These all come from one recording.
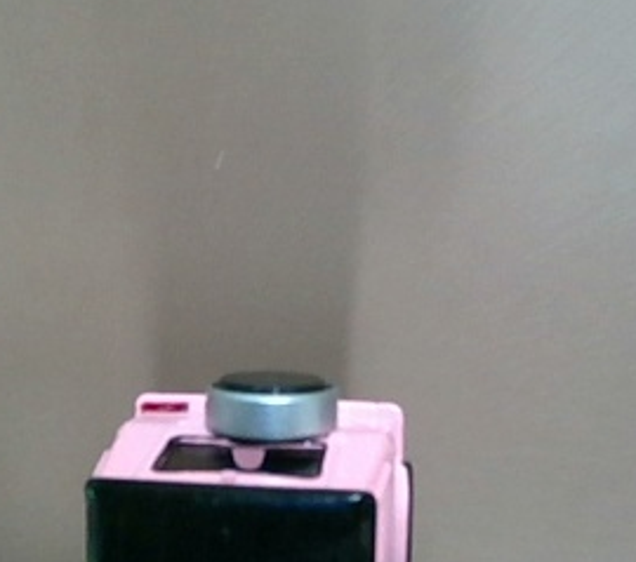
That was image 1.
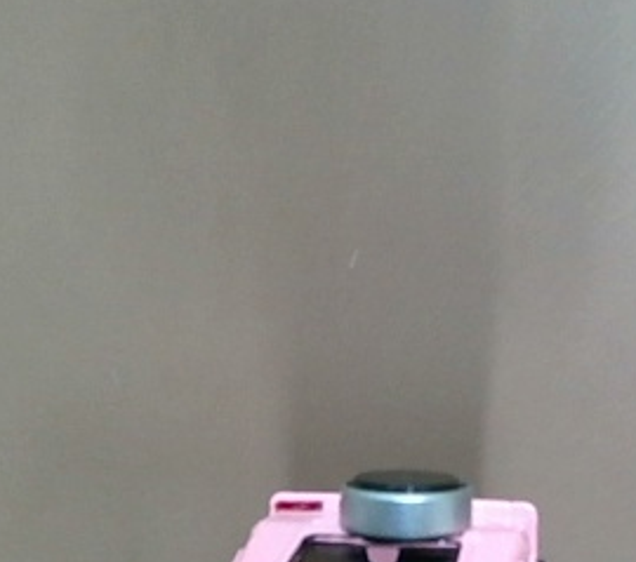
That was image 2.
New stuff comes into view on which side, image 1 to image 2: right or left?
Left.
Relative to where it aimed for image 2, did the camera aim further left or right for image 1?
Right.
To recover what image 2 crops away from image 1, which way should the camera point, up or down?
Down.
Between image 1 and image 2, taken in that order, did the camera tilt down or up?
Up.
